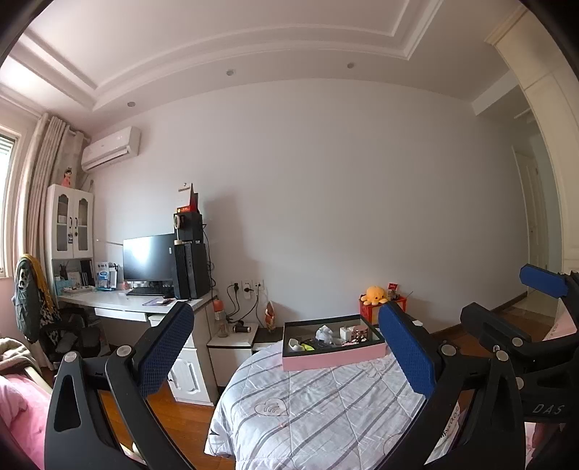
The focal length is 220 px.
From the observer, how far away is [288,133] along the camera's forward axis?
173.0cm

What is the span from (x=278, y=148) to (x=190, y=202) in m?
0.821

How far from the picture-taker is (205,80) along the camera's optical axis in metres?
1.582

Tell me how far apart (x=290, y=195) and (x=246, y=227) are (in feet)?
1.363

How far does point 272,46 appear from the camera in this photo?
4.364ft

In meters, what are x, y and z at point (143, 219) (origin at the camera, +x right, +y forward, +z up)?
(-1.260, 1.717, 0.165)

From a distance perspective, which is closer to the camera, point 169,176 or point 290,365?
point 290,365

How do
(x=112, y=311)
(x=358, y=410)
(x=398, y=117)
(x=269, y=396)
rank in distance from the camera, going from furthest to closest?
(x=398, y=117), (x=112, y=311), (x=269, y=396), (x=358, y=410)

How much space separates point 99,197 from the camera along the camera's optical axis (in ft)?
5.748

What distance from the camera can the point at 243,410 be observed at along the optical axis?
348mm

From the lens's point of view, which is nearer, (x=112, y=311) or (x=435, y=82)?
(x=112, y=311)

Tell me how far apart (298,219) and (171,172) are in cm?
118.8

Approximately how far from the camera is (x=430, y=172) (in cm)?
168.9

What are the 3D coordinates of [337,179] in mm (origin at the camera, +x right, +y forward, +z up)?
(422, 1699, 462)

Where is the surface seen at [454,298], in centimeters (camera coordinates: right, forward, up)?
(163.3, 161.5, -58.5)

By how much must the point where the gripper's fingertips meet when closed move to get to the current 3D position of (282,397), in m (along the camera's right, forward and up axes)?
(-0.003, 0.259, -0.309)

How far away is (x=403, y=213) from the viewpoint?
167.3 cm

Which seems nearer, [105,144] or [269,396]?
[269,396]

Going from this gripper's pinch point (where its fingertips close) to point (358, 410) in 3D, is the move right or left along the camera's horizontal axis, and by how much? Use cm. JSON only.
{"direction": "right", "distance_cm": 14.3}

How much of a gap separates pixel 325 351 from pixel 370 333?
0.188 meters

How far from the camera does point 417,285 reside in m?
1.635

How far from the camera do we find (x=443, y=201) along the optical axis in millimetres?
1670

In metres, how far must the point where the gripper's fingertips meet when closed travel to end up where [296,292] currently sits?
1.569

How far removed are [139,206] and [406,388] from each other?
86.18 inches

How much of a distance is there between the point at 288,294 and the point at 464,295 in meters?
1.752

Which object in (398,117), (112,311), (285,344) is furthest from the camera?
(398,117)

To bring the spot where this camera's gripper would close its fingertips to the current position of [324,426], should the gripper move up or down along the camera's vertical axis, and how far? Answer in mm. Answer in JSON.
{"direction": "down", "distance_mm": 298}
